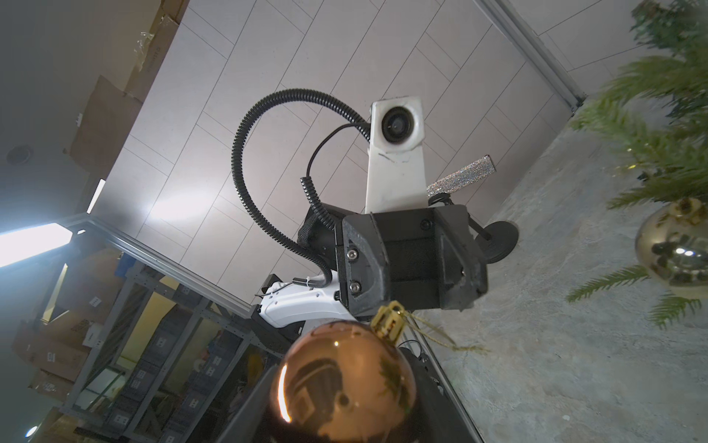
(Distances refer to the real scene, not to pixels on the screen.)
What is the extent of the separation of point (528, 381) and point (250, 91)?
2.763 feet

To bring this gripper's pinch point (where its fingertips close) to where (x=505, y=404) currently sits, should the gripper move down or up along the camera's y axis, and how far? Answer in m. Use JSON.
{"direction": "down", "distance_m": 0.230}

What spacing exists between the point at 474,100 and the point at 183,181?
831mm

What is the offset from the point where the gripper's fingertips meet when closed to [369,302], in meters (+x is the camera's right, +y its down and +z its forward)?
(0.016, -0.010, 0.065)

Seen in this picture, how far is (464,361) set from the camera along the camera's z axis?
21.78 inches

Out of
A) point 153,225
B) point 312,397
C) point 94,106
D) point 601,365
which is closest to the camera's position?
point 312,397

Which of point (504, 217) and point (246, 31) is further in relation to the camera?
point (504, 217)

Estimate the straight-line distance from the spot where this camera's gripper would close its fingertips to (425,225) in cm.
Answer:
12.6

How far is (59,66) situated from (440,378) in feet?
6.469

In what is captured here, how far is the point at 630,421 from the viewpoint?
315mm

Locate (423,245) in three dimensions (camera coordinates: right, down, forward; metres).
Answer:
(0.061, 0.008, 0.189)

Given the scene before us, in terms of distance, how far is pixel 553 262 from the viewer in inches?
19.68

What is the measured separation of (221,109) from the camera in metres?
0.652

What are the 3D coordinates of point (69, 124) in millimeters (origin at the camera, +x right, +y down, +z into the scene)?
(-1503, -569, 1359)

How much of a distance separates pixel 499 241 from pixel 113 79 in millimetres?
2085

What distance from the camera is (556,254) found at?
50.2 cm

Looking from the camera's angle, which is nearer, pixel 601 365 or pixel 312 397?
pixel 312 397

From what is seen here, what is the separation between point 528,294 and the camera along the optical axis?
20.00 inches

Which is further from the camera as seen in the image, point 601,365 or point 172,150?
point 172,150

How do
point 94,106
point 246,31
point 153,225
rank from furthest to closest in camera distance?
1. point 94,106
2. point 153,225
3. point 246,31

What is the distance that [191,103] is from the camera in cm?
64.1

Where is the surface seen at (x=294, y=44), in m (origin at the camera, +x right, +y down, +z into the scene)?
(-0.124, -0.448, 0.624)

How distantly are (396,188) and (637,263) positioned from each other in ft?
1.536

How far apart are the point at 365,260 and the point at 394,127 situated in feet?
0.308

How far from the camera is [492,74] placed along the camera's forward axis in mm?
662

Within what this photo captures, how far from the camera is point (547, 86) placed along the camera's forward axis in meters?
0.676

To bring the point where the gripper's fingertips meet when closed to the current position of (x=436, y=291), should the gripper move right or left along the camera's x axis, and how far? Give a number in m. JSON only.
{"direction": "right", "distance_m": 0.067}
